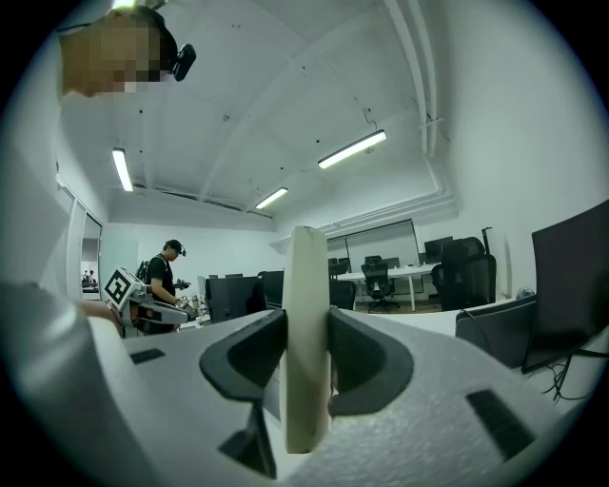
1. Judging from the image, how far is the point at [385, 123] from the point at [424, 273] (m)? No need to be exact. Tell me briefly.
roughly 2.7 m
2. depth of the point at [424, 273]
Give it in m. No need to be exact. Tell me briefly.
Close to 2.1 m.
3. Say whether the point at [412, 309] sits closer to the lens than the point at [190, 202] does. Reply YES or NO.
YES
